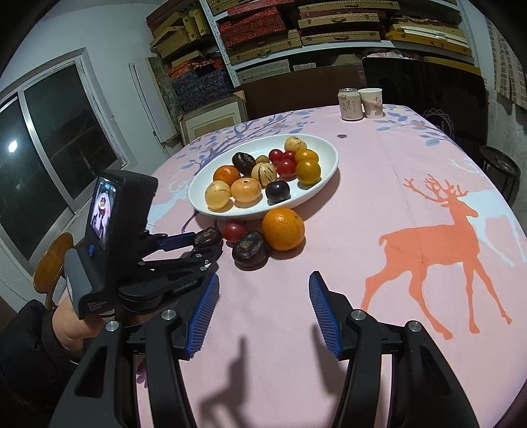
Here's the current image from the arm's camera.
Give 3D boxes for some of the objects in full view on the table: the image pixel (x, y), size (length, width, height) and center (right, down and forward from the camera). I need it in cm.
orange fruit: [283, 228], [4.2, 3.4, 3.9], [2.3, 2.2, 21.5] cm

